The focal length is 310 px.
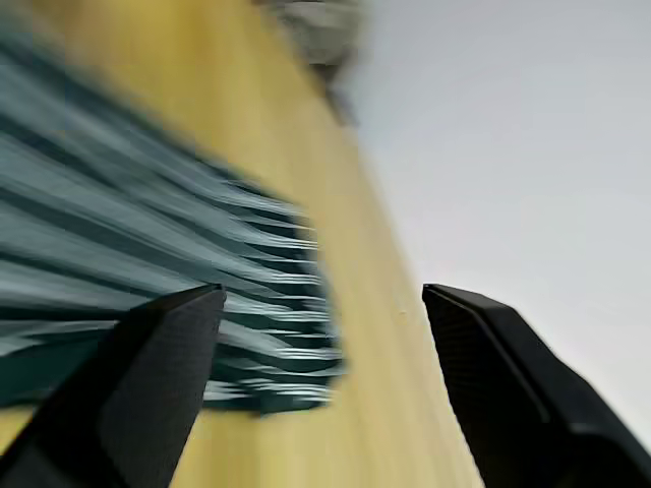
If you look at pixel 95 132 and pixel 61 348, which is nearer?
pixel 61 348

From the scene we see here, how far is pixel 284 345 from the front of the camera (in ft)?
0.933

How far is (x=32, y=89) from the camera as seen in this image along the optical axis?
0.190 metres

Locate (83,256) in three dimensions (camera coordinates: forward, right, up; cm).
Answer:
(17.2, -13.5, 0.4)

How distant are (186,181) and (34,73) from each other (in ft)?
0.374

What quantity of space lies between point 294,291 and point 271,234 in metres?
0.071

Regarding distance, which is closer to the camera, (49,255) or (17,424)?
(17,424)

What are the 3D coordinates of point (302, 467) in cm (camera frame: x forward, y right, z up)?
(23.6, -1.8, -15.5)

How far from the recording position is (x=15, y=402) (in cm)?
12.5

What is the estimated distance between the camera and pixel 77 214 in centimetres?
18.0

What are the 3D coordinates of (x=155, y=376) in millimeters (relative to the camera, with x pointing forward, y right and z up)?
(64, -35, -23)

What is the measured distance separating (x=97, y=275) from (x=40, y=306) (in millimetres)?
33

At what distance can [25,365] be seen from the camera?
0.133m

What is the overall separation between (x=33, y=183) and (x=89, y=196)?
2.8 centimetres

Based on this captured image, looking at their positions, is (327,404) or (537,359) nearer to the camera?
(537,359)

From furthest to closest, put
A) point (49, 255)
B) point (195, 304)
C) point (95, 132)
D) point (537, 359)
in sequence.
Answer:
1. point (95, 132)
2. point (49, 255)
3. point (195, 304)
4. point (537, 359)

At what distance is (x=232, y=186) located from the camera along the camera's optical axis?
1.093ft

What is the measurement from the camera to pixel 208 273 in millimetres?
244

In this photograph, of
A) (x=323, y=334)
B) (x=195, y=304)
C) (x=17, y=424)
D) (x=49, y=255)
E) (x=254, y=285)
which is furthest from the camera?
(x=323, y=334)

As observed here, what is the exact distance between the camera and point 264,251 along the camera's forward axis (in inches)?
12.88

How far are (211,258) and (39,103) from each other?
14.4 centimetres

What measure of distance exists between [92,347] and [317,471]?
19.0cm

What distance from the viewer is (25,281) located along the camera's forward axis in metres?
0.144
